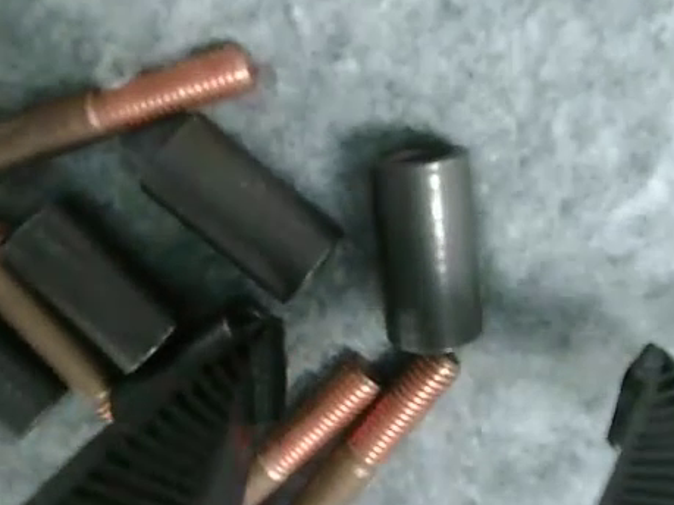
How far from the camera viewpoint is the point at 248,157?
11.8cm

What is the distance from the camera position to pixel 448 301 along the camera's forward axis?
0.382 feet

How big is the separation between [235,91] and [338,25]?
0.069 ft

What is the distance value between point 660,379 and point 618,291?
0.069ft

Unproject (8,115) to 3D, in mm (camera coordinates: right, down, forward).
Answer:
(-64, -27, 127)

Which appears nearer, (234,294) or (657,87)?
(657,87)

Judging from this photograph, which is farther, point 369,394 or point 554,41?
point 369,394

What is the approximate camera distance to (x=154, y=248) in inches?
5.26

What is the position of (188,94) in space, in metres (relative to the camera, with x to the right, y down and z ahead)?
(-0.026, -0.028, 0.114)

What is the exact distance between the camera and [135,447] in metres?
0.09

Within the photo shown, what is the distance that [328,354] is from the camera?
0.446ft

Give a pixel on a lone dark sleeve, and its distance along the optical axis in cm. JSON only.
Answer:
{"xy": [430, 247], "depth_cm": 11.3}

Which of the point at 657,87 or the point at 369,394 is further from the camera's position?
the point at 369,394

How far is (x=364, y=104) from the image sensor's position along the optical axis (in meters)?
0.12

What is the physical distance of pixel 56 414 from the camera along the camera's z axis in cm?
15.3

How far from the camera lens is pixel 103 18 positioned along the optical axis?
118mm

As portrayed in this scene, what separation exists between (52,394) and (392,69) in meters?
0.09

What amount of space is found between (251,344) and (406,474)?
0.05 meters
